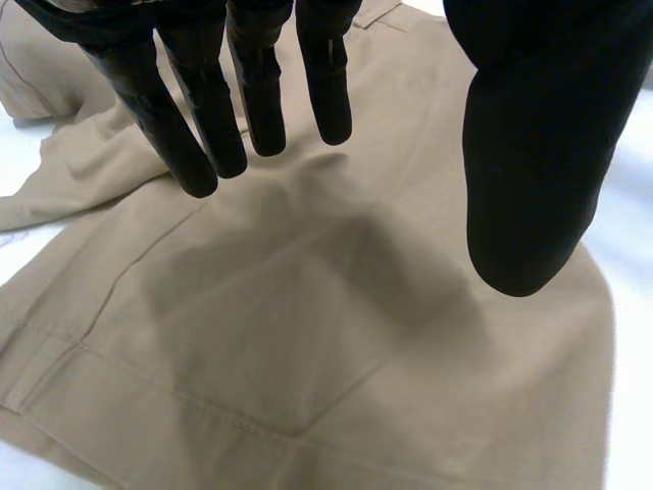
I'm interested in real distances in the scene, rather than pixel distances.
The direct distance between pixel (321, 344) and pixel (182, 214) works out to 0.120 m.
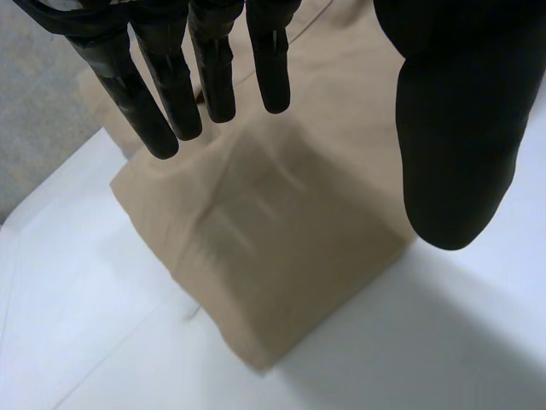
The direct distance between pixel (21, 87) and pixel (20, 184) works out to 0.175 m.
